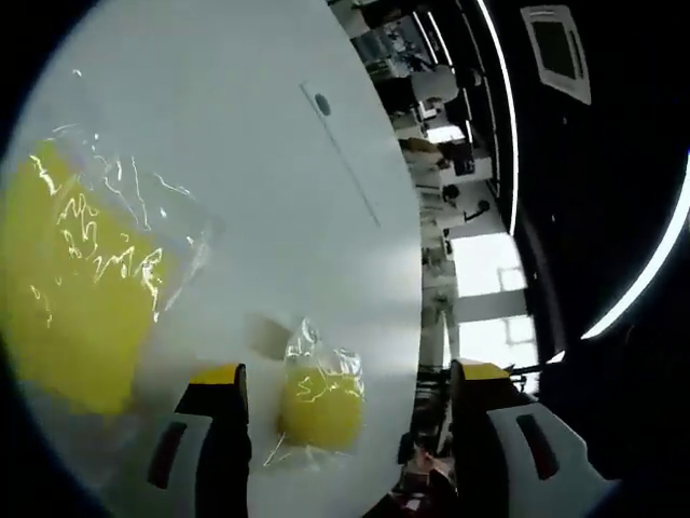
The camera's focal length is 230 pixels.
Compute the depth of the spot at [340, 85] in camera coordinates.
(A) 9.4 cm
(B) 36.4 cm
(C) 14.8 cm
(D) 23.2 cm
(B)
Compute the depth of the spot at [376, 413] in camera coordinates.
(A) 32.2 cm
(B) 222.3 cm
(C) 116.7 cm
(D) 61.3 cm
(A)
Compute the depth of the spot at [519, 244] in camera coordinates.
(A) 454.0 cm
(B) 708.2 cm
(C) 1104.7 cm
(A)
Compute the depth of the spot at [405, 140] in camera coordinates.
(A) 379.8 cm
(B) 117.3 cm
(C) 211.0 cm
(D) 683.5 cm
(C)
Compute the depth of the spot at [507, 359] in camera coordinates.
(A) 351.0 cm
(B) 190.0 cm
(A)
